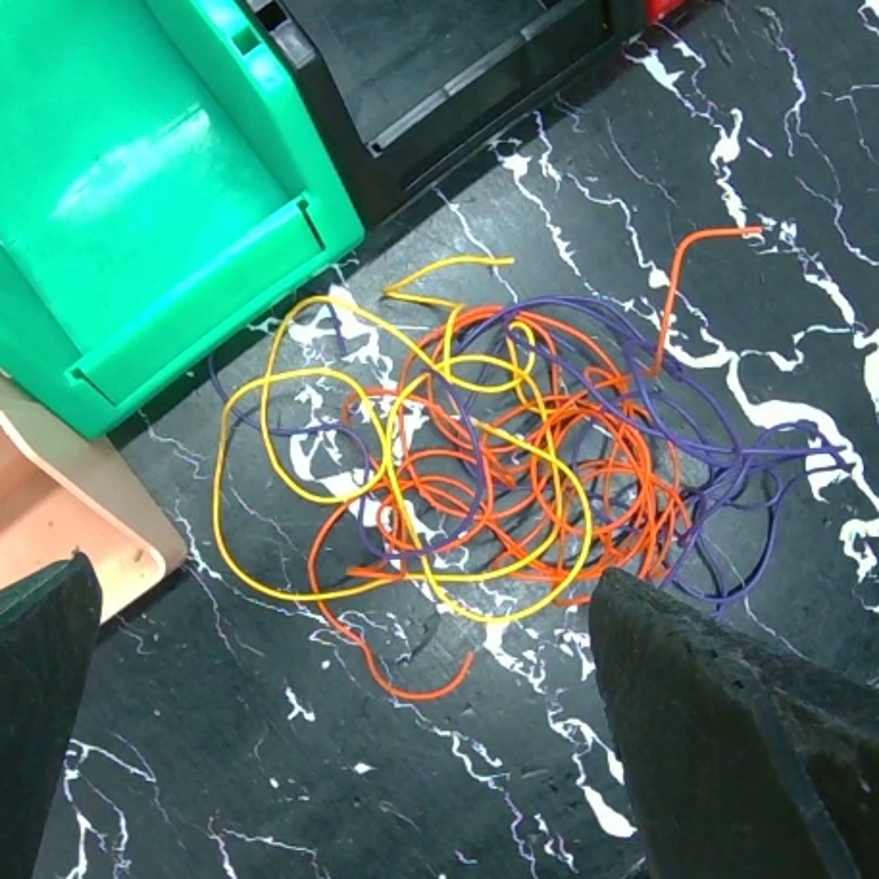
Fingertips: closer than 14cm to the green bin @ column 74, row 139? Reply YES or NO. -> NO
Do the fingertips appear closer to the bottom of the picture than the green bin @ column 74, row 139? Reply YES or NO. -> YES
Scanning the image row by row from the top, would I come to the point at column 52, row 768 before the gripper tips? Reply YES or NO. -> NO
